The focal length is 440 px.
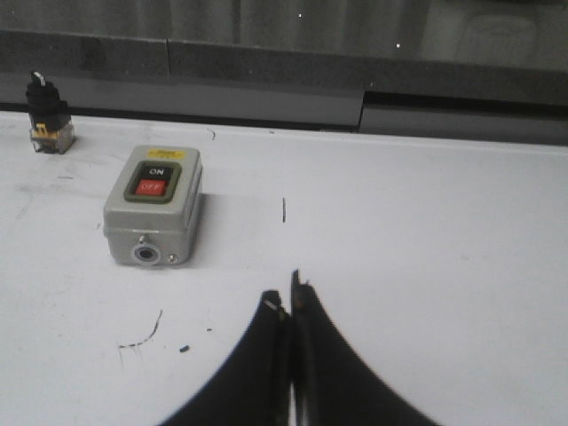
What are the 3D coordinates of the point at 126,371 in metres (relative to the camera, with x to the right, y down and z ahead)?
(-0.090, 0.098, 0.256)

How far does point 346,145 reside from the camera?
51.2 cm

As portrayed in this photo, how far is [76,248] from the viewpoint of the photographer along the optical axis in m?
0.336

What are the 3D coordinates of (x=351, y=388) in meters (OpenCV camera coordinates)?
(0.011, 0.029, 0.069)

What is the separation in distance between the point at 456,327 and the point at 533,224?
0.562ft

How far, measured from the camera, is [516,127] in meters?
0.543

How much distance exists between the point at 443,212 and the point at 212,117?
28.9 centimetres

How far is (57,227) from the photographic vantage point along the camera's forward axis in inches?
13.99

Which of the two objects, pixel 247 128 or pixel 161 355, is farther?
pixel 247 128

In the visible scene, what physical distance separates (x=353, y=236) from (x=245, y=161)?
15.3 cm

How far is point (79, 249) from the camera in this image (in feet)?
1.101

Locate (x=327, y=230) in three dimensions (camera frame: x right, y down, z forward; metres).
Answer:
(0.041, 0.024, 0.379)

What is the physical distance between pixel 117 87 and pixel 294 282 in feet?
1.099

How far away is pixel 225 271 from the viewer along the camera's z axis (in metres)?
0.329

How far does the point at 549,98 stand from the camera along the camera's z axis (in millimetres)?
499

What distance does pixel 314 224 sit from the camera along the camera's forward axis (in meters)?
0.385

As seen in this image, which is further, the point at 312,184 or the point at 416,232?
the point at 312,184

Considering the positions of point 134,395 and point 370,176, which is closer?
point 134,395

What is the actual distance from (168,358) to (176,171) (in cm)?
13.8

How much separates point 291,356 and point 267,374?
0.019 metres

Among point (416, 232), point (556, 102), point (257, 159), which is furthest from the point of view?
point (556, 102)

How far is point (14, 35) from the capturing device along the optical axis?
0.459 m

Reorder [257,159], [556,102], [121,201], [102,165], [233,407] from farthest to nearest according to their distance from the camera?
1. [556,102]
2. [257,159]
3. [102,165]
4. [121,201]
5. [233,407]
